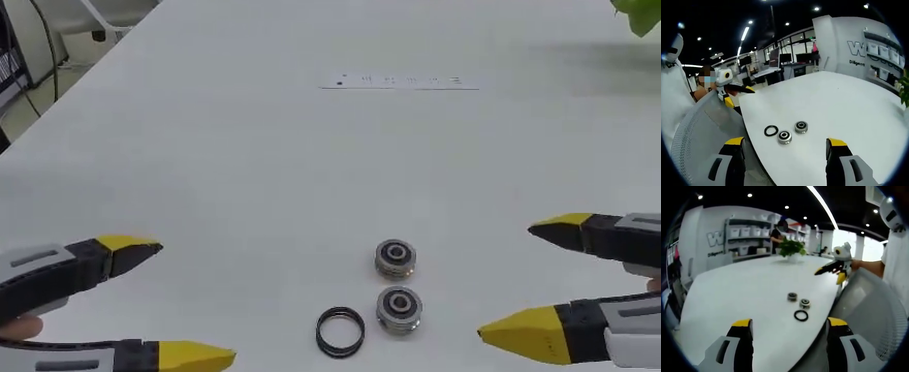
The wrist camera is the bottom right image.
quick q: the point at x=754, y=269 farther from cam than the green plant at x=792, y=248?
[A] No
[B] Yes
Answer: [A]
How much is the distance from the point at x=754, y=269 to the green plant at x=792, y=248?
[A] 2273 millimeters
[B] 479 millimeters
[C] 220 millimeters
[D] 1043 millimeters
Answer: [B]
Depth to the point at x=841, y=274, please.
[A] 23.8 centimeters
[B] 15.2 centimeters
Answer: [A]
